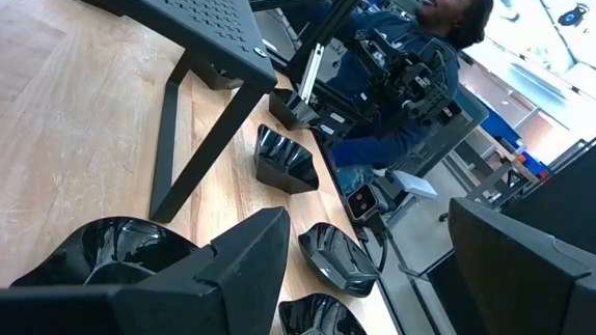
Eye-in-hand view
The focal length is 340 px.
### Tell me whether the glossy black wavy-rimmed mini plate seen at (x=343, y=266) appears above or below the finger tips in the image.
below

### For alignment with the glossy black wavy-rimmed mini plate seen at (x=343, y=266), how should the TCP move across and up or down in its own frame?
left: 0.2 centimetres and down: 17.8 centimetres

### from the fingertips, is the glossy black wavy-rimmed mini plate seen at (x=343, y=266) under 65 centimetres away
yes

